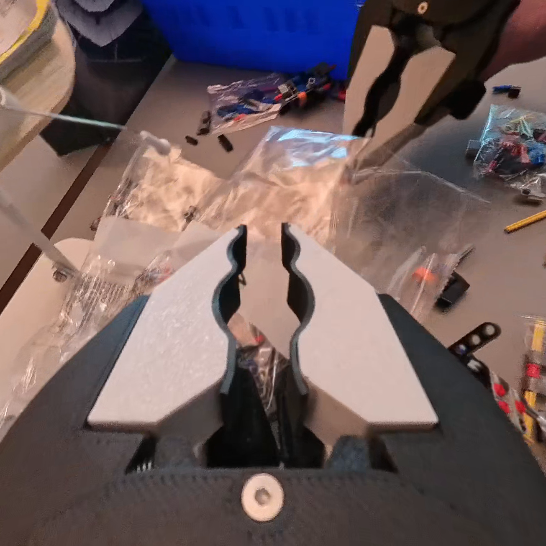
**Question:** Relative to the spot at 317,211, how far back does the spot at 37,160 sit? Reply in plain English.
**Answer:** From the camera, the spot at 37,160 is more distant than the spot at 317,211 by 12.4 cm.

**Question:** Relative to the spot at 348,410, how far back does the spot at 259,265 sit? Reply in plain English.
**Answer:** From the camera, the spot at 259,265 is more distant than the spot at 348,410 by 21.0 cm.

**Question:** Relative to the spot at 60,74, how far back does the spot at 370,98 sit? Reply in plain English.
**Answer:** From the camera, the spot at 370,98 is more distant than the spot at 60,74 by 5.9 cm.

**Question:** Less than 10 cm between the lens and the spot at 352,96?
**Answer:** no

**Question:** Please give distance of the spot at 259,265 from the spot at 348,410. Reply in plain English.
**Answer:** The segment joining the spot at 259,265 and the spot at 348,410 has a length of 21.4 cm.

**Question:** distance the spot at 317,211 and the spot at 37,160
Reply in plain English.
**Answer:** The distance separating the spot at 317,211 and the spot at 37,160 is roughly 37.2 cm.

